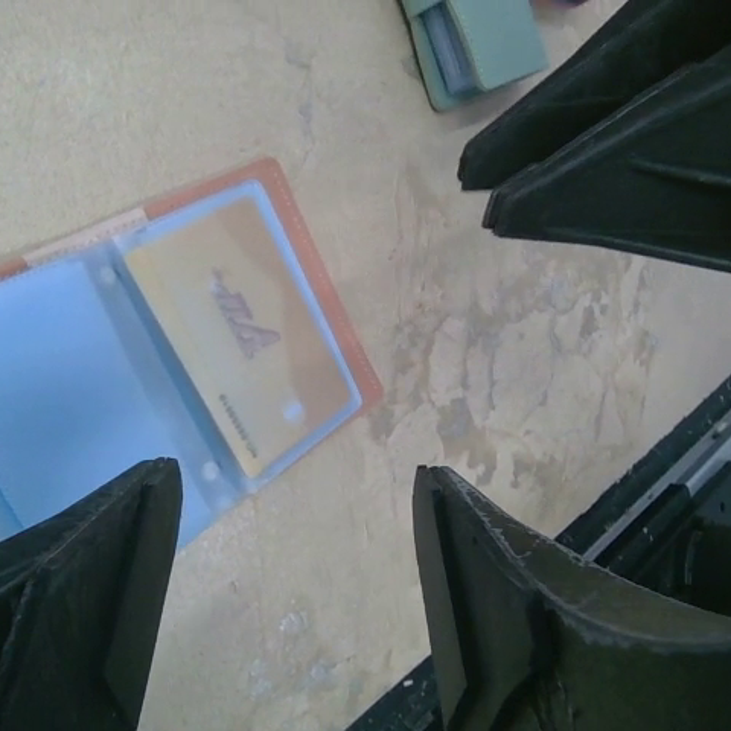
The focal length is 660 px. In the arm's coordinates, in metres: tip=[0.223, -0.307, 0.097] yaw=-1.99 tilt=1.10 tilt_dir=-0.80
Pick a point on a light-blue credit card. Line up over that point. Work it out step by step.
Light-blue credit card: pixel (28, 379)
Spot straight below the gripper: (148, 470)
Error right in the picture ≈ -0.042 m
Error up in the picture ≈ 0.026 m
Picture right, in the arm's axes = (cos(yaw), sin(yaw)) = (cos(-1.99), sin(-1.99)) = (-0.407, -0.913)
Picture up, in the arm's axes = (-sin(yaw), cos(yaw)) = (0.913, -0.407)
Move = error right × picture right + error up × picture up = -0.042 × (-0.407, -0.913) + 0.026 × (0.913, -0.407) = (0.041, 0.028) m
Goal = tip + move = (0.223, -0.307) + (0.041, 0.028) = (0.264, -0.279) m
Length of the move = √(0.041² + 0.028²) = 0.050 m
Lined up to begin with (within 0.02 m)? 0.050 ≥ 0.02, so no
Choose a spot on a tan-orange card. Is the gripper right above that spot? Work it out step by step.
Tan-orange card: pixel (241, 332)
Spot straight below the gripper: (148, 470)
Error right in the picture ≈ 0.027 m
Error up in the picture ≈ 0.048 m
Picture right, in the arm's axes = (cos(yaw), sin(yaw)) = (cos(-1.99), sin(-1.99)) = (-0.407, -0.913)
Picture up, in the arm's axes = (-sin(yaw), cos(yaw)) = (0.913, -0.407)
Move = error right × picture right + error up × picture up = 0.027 × (-0.407, -0.913) + 0.048 × (0.913, -0.407) = (0.033, -0.044) m
Goal = tip + move = (0.223, -0.307) + (0.033, -0.044) = (0.256, -0.351) m
Length of the move = √(0.033² + (-0.044)²) = 0.055 m
Lined up (within 0.02 m)? 0.055 ≥ 0.02, so no
